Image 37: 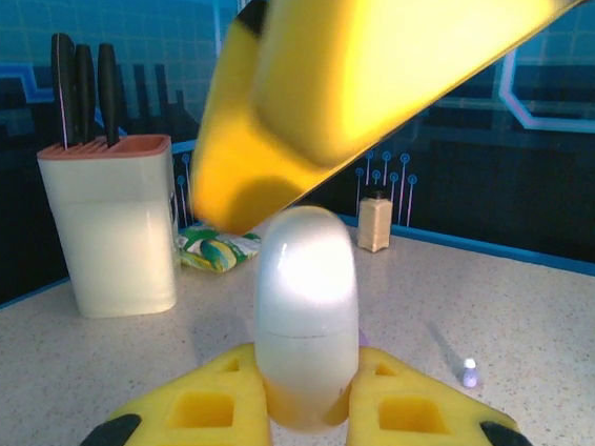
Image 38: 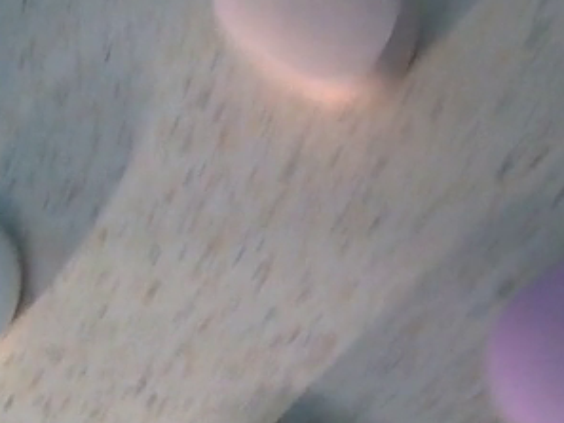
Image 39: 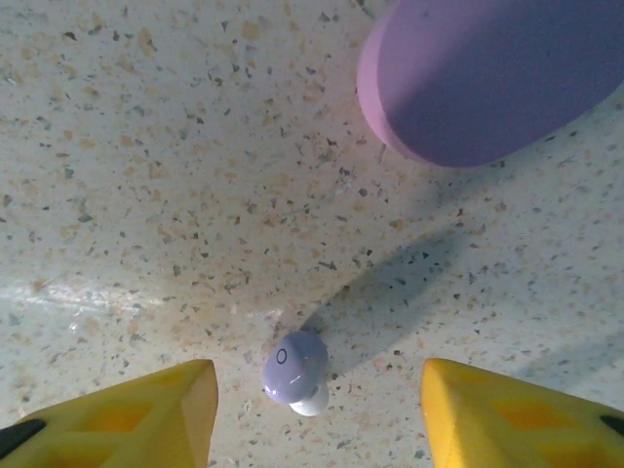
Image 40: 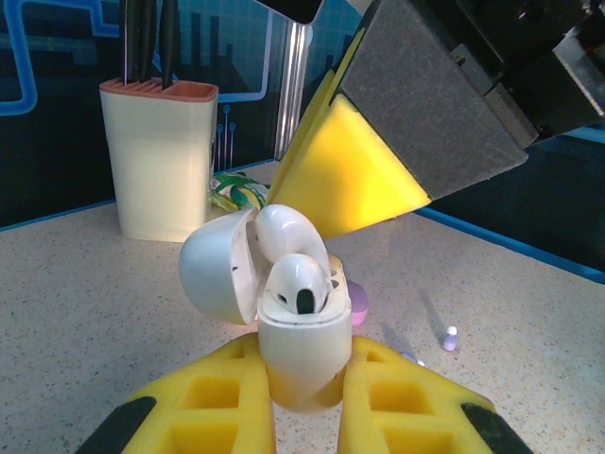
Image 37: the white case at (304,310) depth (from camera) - 7 centimetres.
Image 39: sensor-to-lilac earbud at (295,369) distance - 10 centimetres.
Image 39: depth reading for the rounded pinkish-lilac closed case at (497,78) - 7 centimetres.
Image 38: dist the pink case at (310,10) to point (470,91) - 5 centimetres.
